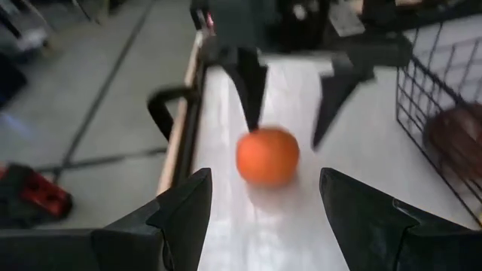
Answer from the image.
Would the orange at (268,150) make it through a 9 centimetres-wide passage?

Yes.

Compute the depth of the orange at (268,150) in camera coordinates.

25.5 centimetres.

